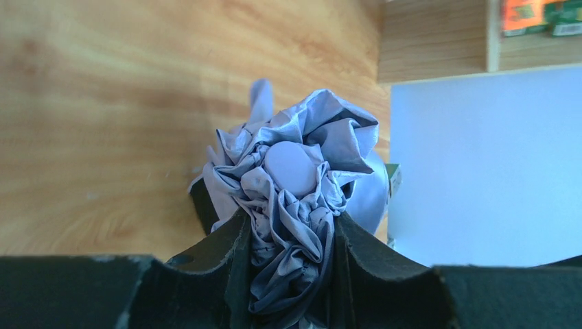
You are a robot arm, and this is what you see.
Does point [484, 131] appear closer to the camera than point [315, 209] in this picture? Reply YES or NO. NO
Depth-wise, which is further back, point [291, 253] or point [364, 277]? point [291, 253]
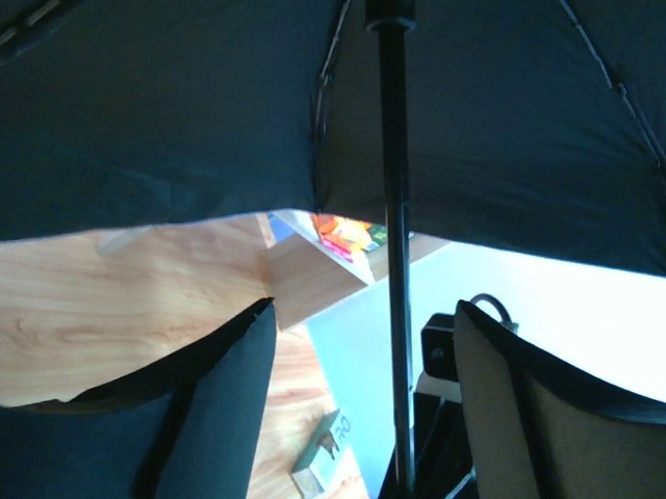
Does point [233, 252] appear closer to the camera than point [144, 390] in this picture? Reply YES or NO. NO
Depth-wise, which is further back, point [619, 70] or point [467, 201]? point [467, 201]
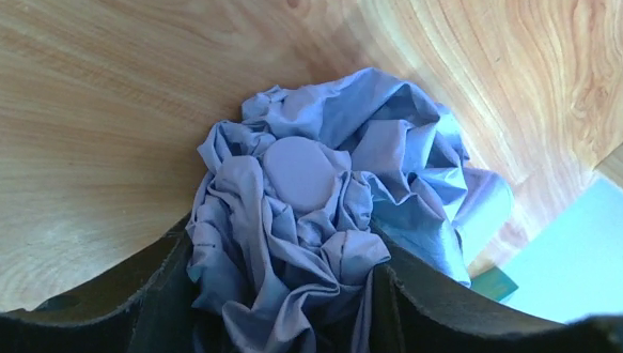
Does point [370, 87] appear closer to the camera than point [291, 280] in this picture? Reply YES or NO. NO
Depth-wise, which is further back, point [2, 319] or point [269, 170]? point [269, 170]
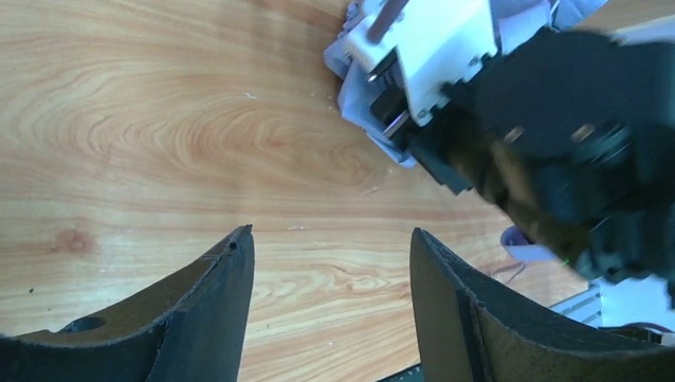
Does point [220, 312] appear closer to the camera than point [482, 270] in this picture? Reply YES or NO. YES
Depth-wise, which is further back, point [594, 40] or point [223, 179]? point [223, 179]
